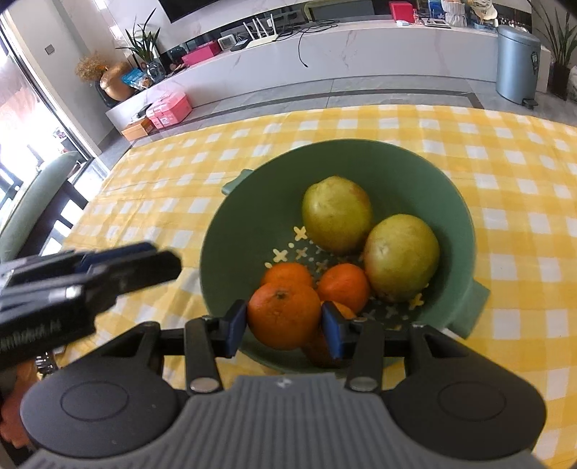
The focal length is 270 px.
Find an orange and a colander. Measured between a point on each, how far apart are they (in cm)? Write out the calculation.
Orange: pixel (283, 316), depth: about 12.3 cm
Colander: pixel (234, 231), depth: about 22.9 cm
Difference across the image: about 6.1 cm
Depth difference = 22.9 - 12.3 = 10.6 cm
Straight-line distance = sqrt(difference across the image^2 + depth difference^2) = sqrt(6.1^2 + 10.6^2) = 12.2 cm
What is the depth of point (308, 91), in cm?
134.7
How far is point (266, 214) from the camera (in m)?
0.252
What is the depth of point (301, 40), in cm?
118.4
